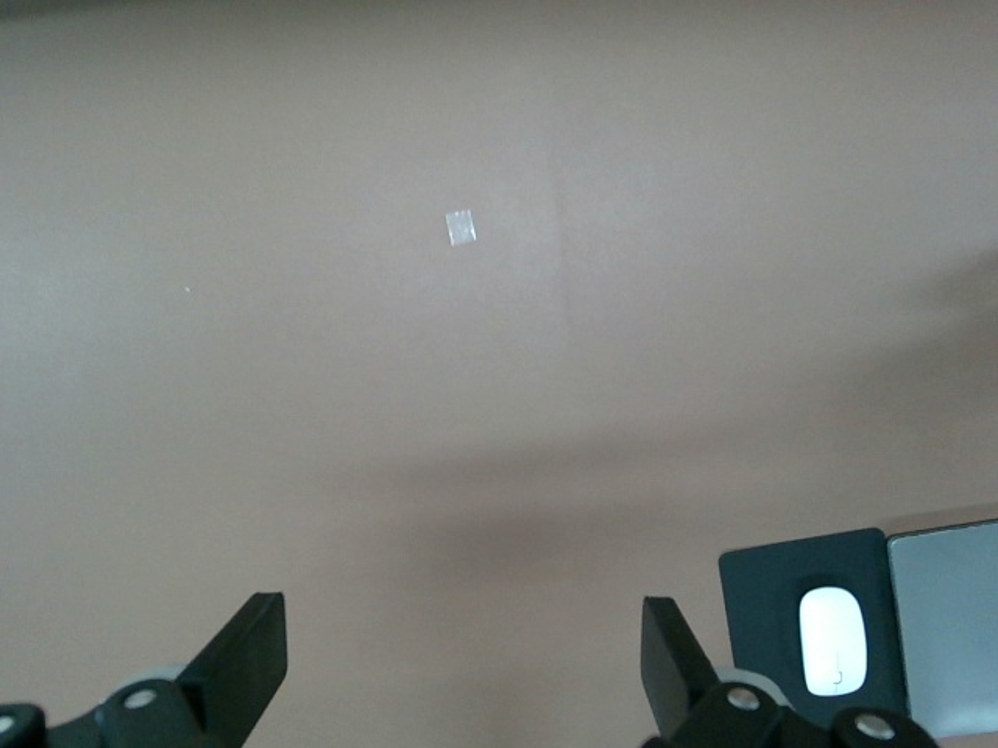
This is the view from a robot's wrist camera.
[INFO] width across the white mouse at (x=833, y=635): 6.0 centimeters.
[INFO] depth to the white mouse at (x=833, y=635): 58.8 centimeters.
